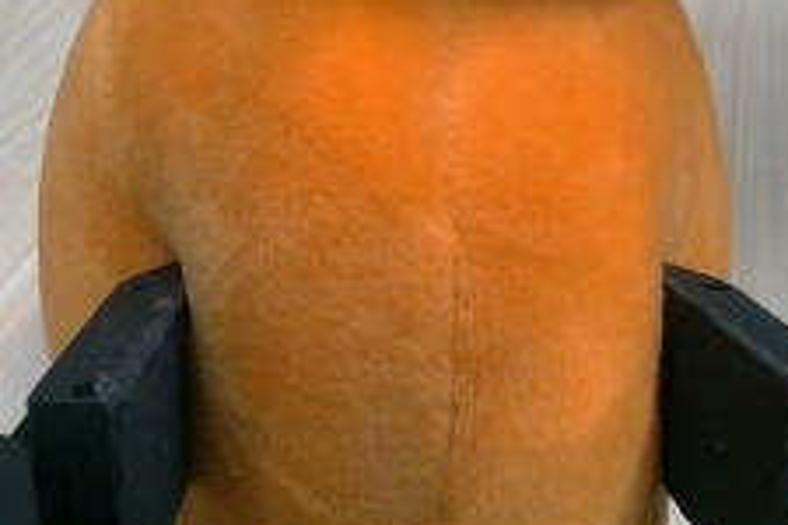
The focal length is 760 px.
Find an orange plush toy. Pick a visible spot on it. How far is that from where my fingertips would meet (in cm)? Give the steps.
Where the fingertips would meet: at (414, 316), depth ≈ 11.4 cm
Orange plush toy: at (404, 145), depth ≈ 7.3 cm
Forward = object depth − fingertip depth = 7.3 − 11.4 = -4.1 cm
Right of the fingertips ≈ -0.4 cm
Down from the fingertips ≈ -1.9 cm
Straight-line distance = √(forward² + right² + down²) = √((-4.1)² + (-0.4)² + (-1.9)²) = 4.5 cm
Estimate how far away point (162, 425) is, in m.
0.08
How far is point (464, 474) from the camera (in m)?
0.07
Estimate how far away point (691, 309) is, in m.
0.09
